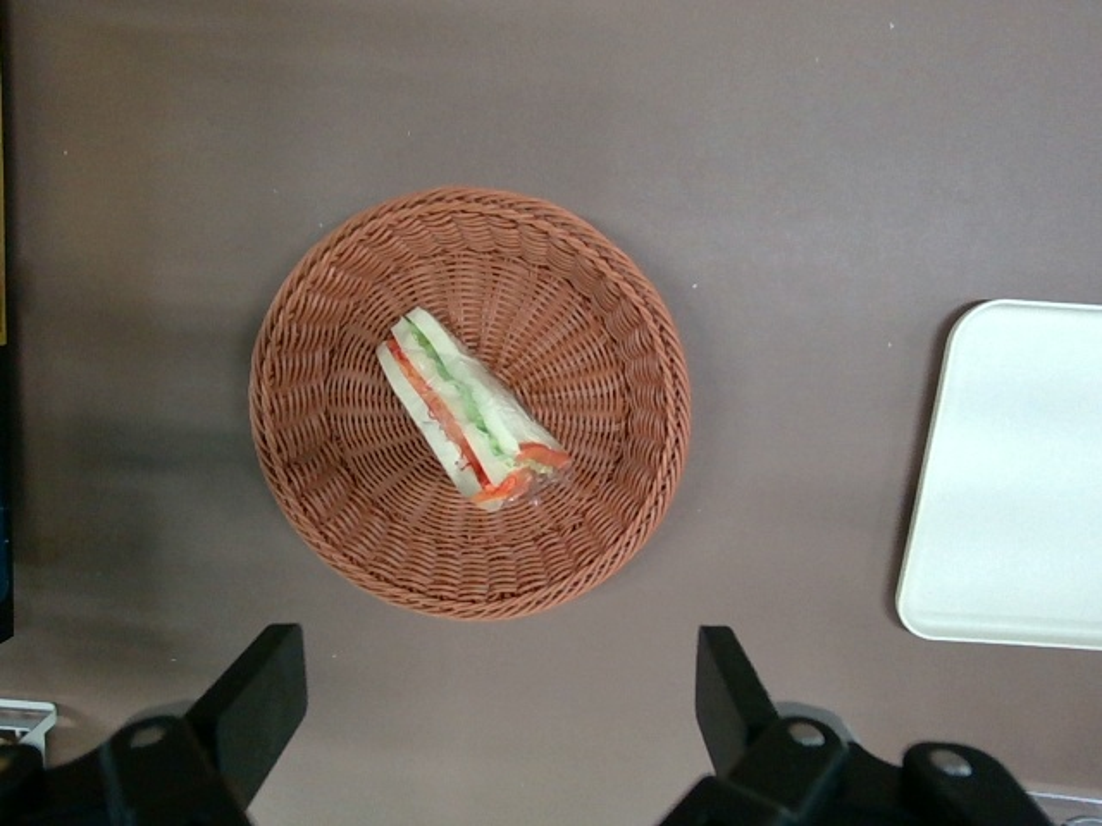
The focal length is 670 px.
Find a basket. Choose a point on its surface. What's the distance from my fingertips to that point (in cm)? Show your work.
Where the fingertips would meet: pixel (506, 635), depth ≈ 16.3 cm
Basket: pixel (522, 279), depth ≈ 46.0 cm
Ahead = object depth - fingertip depth = 46.0 - 16.3 = 29.7 cm
Right of the fingertips ≈ -1.1 cm
Down from the fingertips ≈ -15.0 cm
Distance = sqrt(ahead^2 + right^2 + down^2) = sqrt(29.7^2 + (-1.1)^2 + (-15.0)^2) = 33.3 cm
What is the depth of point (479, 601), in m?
0.47
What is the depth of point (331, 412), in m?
0.49
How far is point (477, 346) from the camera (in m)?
0.47
